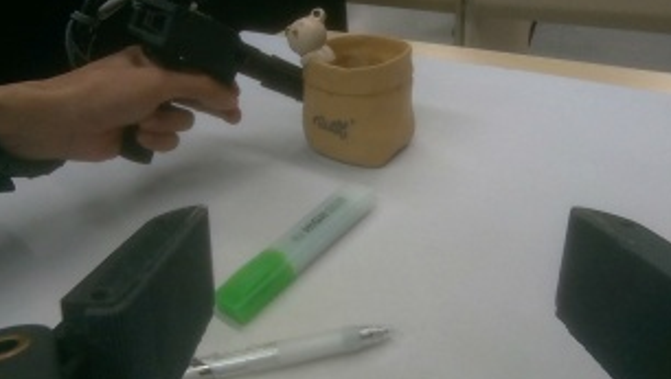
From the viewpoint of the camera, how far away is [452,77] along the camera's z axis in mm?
472

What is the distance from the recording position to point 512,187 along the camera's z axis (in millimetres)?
313

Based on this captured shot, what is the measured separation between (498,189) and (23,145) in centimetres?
29.6

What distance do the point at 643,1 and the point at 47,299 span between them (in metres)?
1.693

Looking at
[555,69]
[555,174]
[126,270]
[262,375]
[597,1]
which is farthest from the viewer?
[597,1]

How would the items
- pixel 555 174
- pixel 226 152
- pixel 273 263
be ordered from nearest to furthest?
pixel 273 263 < pixel 555 174 < pixel 226 152

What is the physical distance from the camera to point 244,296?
0.795 feet

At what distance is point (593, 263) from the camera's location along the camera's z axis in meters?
0.087

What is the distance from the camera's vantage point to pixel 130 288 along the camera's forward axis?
64mm

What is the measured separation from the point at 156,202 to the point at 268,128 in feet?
0.402

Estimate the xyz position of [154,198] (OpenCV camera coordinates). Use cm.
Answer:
(-13.3, 0.7, 35.2)

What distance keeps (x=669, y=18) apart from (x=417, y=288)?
1591 millimetres

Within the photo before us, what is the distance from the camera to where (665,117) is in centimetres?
36.2

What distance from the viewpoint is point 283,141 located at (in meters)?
0.401

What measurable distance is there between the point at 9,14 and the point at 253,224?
932mm

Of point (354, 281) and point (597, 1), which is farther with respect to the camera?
point (597, 1)

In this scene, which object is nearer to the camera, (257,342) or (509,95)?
(257,342)

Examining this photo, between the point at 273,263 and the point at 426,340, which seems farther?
the point at 273,263

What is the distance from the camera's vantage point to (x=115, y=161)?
0.409 meters

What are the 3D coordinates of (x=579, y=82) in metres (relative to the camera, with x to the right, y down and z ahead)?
(0.221, -0.097, 0.428)

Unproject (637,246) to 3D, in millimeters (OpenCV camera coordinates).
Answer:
(50, 10, 79)

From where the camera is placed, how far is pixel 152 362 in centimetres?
6.8

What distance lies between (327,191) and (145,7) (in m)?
0.163
